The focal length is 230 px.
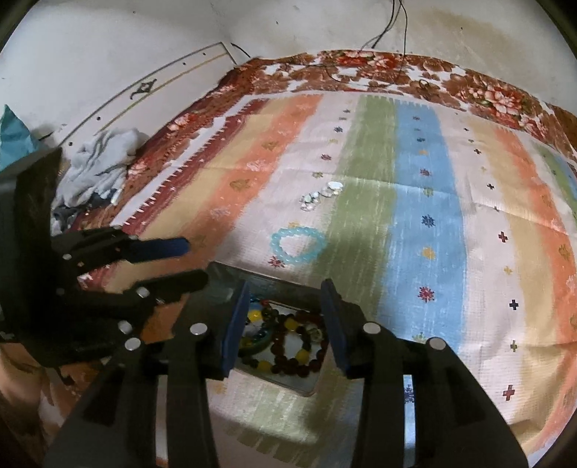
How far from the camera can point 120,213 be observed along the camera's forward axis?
0.42 metres

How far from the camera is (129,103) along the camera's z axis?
62.9 centimetres

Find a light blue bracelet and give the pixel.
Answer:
[299,244]

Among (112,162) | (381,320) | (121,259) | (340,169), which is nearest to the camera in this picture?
(121,259)

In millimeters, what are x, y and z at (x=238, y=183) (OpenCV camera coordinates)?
(-93, -96, 412)

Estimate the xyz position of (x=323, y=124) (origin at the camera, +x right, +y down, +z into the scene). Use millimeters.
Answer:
(85, -267, 499)

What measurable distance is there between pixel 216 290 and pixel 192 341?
0.17 m

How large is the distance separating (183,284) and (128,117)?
908mm

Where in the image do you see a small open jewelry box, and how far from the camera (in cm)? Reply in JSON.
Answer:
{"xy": [227, 284], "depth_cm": 23.4}

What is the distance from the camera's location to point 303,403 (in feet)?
0.60

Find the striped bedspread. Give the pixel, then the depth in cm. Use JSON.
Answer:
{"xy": [415, 200], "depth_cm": 31.4}

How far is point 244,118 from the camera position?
608mm

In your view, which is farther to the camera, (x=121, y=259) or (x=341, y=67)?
(x=341, y=67)

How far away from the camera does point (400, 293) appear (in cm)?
23.5

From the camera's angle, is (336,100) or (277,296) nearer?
(277,296)

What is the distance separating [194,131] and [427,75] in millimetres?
903

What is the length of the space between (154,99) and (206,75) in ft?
1.07

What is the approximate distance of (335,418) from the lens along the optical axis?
0.17m

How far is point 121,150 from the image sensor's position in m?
0.51

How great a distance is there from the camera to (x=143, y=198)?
447mm
